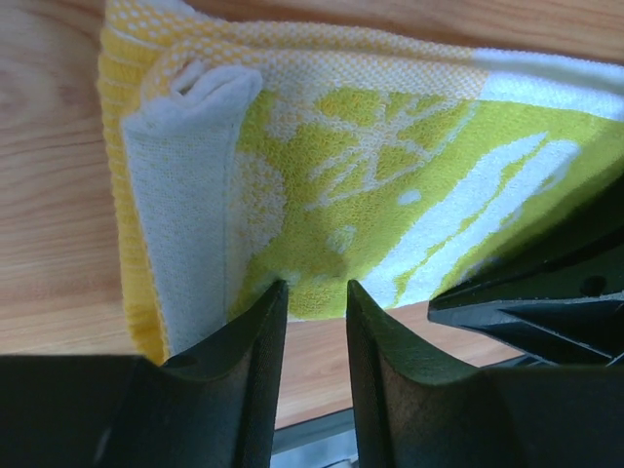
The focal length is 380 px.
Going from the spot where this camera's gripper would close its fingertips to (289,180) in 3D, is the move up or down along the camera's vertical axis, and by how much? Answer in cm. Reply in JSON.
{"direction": "up", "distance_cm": 3.6}

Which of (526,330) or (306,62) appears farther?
(526,330)

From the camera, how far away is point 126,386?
0.105ft

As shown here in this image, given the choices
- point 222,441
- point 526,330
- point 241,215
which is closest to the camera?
point 222,441

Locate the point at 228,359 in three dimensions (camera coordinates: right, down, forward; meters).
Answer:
(-0.018, 0.024, 0.075)

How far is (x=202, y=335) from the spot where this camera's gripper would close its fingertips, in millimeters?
45

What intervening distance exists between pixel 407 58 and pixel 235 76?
0.038m

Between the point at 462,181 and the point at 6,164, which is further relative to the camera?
the point at 462,181

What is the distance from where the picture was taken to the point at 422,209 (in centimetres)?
13.4

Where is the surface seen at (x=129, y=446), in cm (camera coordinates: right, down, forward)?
(-1.6, 1.8, 3.2)

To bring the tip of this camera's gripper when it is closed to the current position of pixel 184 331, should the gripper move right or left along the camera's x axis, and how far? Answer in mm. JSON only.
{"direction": "left", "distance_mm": 43}

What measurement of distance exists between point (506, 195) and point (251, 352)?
0.368ft

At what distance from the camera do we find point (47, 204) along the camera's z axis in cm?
8.9

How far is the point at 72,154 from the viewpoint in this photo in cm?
8.1

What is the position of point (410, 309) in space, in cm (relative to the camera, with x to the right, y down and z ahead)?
(5.5, 4.3, 22.5)

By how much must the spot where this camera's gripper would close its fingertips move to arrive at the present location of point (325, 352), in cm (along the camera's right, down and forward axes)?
(0.5, 5.2, 9.0)

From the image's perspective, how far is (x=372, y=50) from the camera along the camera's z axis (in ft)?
0.264

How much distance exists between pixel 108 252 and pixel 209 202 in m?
0.035

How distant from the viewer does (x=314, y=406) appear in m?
0.354

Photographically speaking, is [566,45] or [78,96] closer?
[78,96]

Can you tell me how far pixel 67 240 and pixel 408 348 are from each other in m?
0.091

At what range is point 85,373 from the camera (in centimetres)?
3.3

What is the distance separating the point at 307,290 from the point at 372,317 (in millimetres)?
53

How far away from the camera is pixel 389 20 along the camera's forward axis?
3.11 inches

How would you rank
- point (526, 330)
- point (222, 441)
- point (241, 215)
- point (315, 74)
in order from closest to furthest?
point (222, 441)
point (315, 74)
point (241, 215)
point (526, 330)

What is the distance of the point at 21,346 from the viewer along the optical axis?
132mm
